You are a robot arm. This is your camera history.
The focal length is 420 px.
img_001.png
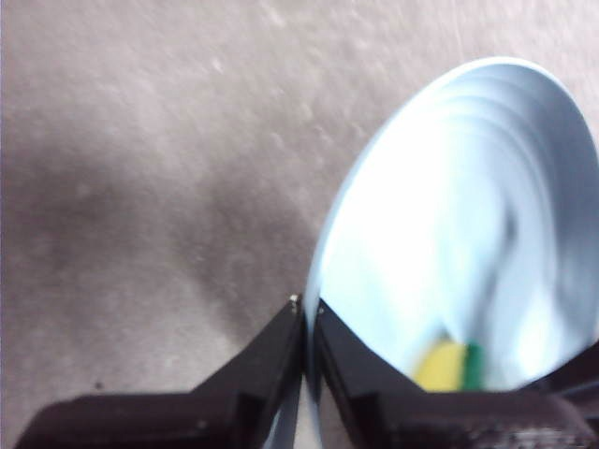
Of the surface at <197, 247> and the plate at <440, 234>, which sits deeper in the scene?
surface at <197, 247>
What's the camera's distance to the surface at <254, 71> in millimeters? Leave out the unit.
322
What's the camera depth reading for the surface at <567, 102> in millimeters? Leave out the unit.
181
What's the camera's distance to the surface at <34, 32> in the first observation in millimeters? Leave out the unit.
262
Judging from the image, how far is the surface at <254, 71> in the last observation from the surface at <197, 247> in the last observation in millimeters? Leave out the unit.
149
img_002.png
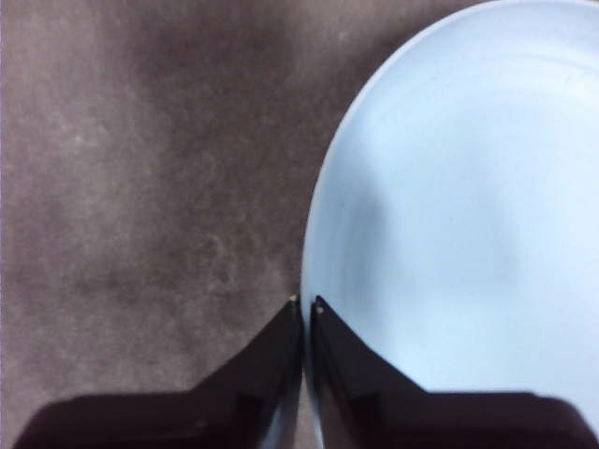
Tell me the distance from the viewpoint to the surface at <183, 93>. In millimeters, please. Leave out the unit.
176
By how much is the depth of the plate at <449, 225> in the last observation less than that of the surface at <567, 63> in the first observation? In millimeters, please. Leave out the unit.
350
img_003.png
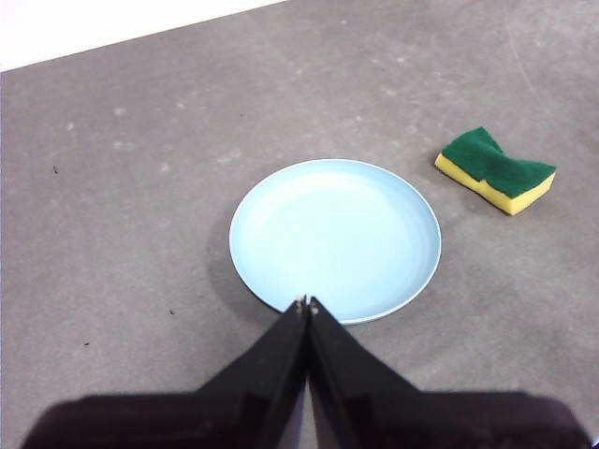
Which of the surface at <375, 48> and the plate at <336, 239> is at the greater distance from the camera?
surface at <375, 48>
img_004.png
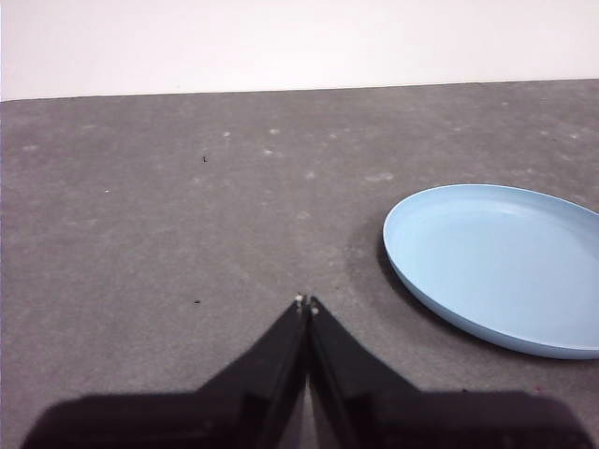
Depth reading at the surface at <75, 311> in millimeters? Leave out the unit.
288
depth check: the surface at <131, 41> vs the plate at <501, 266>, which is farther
surface at <131, 41>
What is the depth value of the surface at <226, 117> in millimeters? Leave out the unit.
629
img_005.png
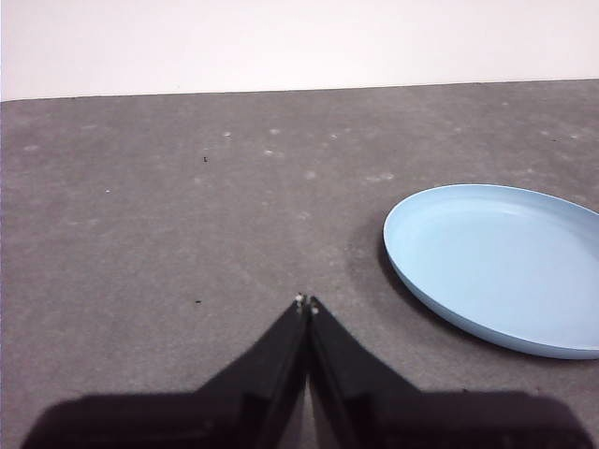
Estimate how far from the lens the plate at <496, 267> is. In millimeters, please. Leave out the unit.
332
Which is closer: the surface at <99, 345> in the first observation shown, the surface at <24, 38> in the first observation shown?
surface at <99, 345> in the first observation shown
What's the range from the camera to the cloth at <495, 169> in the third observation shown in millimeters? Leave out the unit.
448
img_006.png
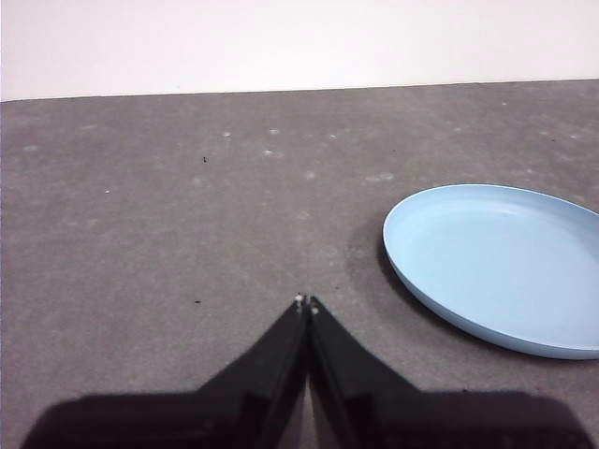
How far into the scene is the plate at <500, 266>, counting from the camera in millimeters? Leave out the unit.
334
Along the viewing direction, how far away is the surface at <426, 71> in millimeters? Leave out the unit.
782
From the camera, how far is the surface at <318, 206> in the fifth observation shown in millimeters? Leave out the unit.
417
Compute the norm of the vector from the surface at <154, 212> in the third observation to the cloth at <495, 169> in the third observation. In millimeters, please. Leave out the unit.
366
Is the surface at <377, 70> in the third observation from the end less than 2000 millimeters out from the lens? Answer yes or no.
yes
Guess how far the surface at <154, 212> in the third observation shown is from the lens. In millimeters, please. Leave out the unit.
463
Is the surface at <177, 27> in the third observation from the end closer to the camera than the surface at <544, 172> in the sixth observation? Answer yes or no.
no
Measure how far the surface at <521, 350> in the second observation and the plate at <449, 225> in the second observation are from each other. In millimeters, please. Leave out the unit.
57
